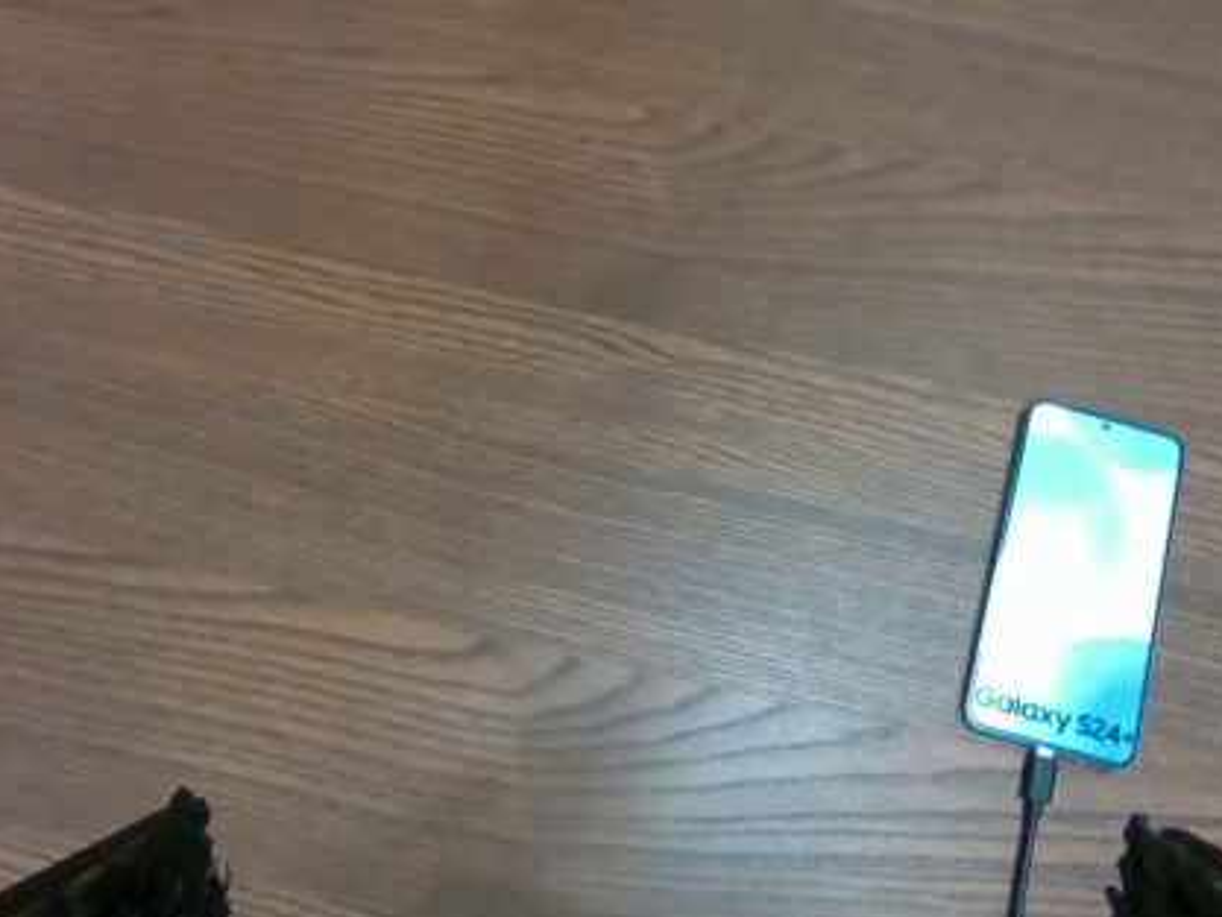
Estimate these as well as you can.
width of the phone in scene: 0.075 m
the phone len: 0.155 m
